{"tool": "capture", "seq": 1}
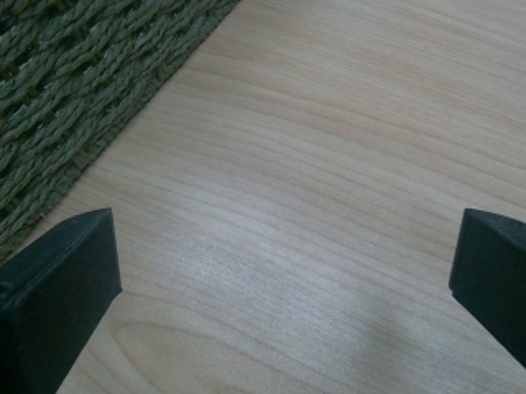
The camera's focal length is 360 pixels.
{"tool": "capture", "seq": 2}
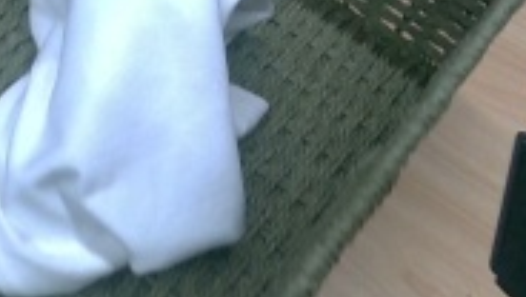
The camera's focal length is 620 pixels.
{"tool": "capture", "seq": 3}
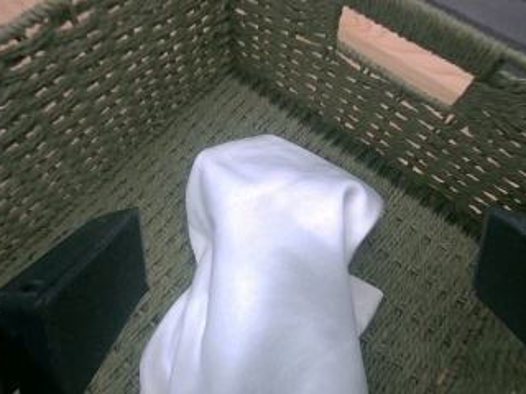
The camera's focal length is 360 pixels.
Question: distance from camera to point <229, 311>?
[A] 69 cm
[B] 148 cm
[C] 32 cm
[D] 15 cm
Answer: D

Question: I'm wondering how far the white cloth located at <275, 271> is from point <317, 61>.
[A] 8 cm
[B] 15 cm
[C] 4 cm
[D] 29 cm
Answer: B

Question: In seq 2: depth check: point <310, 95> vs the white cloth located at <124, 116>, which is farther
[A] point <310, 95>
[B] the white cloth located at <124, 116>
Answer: A

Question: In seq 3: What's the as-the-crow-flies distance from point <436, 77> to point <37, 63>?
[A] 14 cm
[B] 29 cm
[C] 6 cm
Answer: B

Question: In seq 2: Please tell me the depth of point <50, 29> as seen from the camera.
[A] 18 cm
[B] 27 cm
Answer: B

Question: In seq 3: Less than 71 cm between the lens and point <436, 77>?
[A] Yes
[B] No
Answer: A

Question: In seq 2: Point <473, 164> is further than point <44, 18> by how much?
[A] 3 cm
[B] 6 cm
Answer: B

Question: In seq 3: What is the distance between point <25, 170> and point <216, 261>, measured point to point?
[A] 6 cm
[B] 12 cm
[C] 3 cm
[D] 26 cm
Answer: B

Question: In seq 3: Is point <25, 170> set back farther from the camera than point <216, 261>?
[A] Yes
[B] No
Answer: A

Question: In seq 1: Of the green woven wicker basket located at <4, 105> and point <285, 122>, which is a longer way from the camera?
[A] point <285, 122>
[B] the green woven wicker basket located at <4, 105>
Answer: A

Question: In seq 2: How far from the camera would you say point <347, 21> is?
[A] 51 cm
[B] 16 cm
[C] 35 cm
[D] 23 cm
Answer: C

